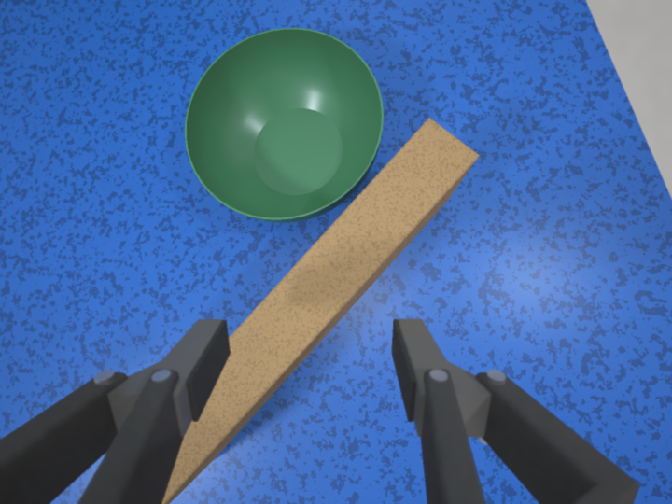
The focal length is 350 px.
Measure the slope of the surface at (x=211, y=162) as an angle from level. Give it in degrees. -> 64
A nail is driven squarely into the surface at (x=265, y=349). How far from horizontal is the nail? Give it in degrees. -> 90
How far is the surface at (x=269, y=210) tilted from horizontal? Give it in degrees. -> 48
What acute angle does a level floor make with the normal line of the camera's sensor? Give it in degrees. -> 80
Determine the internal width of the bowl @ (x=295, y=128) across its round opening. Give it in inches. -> 4.7
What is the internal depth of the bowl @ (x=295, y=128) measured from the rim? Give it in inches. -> 1.7
